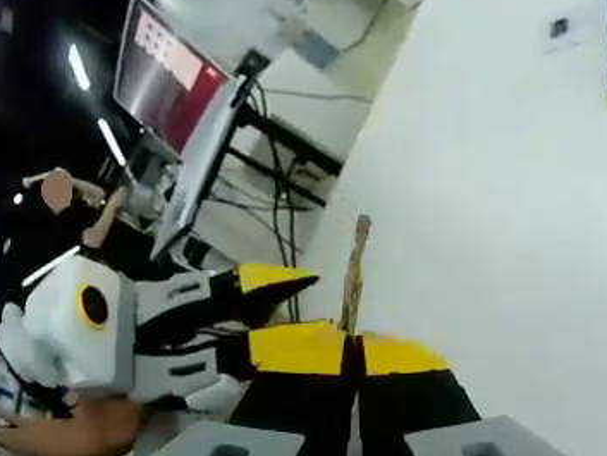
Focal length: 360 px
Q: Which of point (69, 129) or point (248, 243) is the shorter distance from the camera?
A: point (248, 243)
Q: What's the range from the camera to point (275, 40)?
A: 4275 mm
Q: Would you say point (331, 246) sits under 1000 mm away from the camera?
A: yes
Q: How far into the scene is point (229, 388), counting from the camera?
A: 194 mm
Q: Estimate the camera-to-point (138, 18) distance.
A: 486 mm
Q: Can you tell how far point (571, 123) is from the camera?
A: 210 mm
